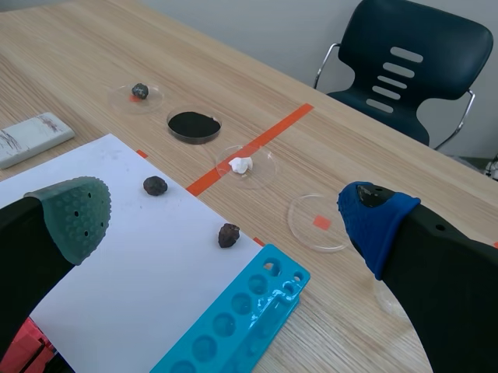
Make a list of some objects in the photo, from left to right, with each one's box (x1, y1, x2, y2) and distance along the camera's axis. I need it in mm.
white marbled eraser: [0, 113, 75, 169]; 409 mm
white paper sheet: [0, 135, 261, 373]; 336 mm
clear petri dish: [108, 83, 165, 115]; 524 mm
dark brown rock: [132, 83, 149, 99]; 522 mm
dark brown rock: [143, 176, 168, 196]; 386 mm
blue plastic tube rack: [151, 244, 310, 373]; 233 mm
clear petri dish: [167, 105, 222, 145]; 502 mm
black powder: [168, 112, 221, 139]; 501 mm
clear petri dish: [216, 145, 277, 189]; 460 mm
dark brown rock: [219, 223, 240, 248]; 354 mm
white chunk: [229, 157, 253, 174]; 440 mm
clear petri dish: [288, 194, 350, 253]; 409 mm
dark blue chair: [314, 0, 493, 149]; 1054 mm
clear petri dish: [374, 277, 411, 323]; 334 mm

